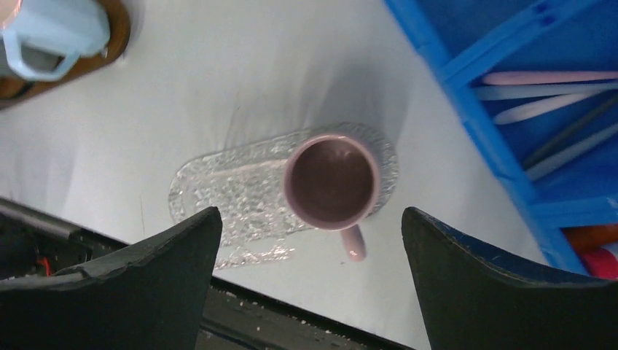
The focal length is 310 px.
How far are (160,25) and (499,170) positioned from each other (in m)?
0.434

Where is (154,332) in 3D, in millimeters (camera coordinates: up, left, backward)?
(-44, 44, -87)

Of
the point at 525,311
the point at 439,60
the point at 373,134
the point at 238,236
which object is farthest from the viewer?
the point at 238,236

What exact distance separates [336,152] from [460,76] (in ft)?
0.485

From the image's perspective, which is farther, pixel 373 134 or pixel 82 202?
pixel 82 202

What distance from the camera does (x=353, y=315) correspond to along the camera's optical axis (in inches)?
15.17

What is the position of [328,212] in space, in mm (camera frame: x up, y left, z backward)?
(-39, -18, -338)

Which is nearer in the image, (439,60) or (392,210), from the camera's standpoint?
(439,60)

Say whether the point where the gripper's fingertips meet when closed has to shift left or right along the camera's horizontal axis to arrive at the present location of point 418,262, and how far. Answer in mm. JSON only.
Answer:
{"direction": "right", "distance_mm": 44}

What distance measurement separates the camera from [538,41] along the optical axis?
0.324m

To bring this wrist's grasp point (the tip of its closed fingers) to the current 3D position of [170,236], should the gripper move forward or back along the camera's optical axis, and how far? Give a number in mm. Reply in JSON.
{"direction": "back", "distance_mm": 46}

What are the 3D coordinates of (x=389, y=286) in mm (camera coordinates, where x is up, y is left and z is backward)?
(-132, -94, -375)

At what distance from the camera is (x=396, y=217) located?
367 mm

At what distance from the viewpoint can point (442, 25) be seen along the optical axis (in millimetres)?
341

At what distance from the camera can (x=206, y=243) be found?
0.420ft

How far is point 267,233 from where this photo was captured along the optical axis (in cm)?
39.6

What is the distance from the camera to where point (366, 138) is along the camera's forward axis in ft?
1.198

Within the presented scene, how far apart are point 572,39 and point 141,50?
500 millimetres

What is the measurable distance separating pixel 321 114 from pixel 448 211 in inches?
7.29

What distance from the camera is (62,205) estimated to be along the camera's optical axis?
1.464 ft

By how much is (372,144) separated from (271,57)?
161 millimetres

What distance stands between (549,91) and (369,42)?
0.634 ft

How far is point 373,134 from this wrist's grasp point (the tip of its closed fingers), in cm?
23.6

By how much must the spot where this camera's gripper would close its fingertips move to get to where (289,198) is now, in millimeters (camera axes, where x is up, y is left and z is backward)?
(-4, 20, -149)

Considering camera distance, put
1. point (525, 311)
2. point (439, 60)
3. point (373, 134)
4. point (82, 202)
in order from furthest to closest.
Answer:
point (82, 202), point (373, 134), point (439, 60), point (525, 311)

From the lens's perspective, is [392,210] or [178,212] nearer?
[392,210]

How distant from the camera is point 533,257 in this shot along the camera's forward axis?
1.128 ft
